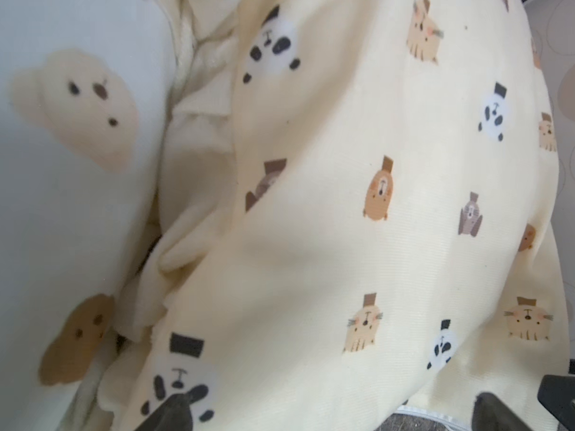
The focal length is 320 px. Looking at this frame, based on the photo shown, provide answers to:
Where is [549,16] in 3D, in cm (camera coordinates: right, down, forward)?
(46.8, -33.2, 52.3)

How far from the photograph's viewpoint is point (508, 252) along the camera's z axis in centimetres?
21.9

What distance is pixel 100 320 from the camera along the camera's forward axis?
0.141 m

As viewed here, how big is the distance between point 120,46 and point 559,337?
0.313m

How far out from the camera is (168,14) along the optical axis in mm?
154

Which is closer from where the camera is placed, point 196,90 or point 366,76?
point 366,76

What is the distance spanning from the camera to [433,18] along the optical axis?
0.163 metres

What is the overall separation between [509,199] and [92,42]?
0.249 metres

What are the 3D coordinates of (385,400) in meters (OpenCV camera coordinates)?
(0.059, 0.105, 0.182)

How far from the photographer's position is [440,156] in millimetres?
171

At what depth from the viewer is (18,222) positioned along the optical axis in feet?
0.367

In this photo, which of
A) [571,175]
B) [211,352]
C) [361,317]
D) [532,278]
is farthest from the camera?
[571,175]

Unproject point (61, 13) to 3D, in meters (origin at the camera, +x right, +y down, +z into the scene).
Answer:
(-0.073, -0.062, 0.119)

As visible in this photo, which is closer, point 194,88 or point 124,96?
point 124,96

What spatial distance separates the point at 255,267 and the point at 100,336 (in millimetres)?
71

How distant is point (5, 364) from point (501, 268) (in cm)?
27.0

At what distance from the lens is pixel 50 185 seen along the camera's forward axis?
11.7cm

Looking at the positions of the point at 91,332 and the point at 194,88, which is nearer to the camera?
the point at 91,332

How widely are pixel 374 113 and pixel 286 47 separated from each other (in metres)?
0.047

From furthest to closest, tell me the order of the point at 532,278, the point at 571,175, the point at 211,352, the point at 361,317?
the point at 571,175 > the point at 532,278 > the point at 361,317 > the point at 211,352

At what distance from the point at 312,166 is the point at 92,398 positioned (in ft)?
0.444

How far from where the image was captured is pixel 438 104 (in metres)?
0.167

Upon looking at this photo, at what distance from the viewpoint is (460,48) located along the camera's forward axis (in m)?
0.175
